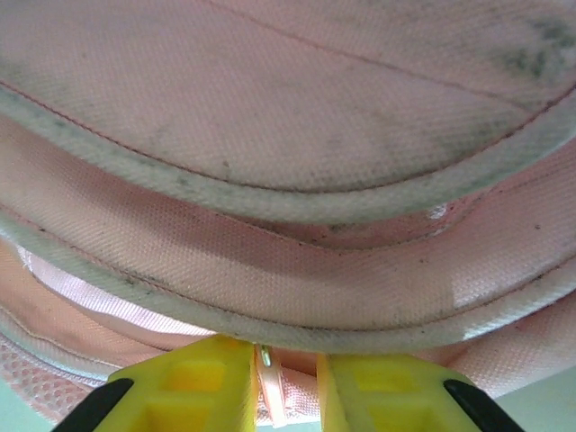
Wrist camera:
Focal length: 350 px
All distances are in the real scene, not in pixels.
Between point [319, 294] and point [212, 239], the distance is 2.3 cm.
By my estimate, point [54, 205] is 7.1 cm from the camera.
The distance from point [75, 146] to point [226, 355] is 5.0 cm.
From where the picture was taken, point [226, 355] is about 7.3 cm away.
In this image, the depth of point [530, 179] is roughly 7.1 cm.
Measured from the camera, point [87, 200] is 6.9 cm away.
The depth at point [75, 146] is 6.5 cm.
